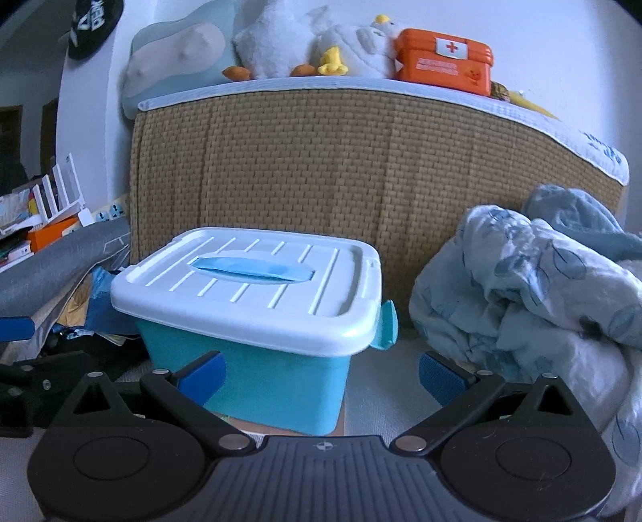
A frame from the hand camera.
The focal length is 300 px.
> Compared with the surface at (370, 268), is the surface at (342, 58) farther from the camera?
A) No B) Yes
B
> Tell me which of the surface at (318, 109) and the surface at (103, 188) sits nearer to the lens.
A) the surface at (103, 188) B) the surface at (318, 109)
B
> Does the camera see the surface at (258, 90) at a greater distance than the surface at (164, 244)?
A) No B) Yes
A
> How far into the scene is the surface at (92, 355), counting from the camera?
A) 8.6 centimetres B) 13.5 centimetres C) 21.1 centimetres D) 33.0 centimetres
D
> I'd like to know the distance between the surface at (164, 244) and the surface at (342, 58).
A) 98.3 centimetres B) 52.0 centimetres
B
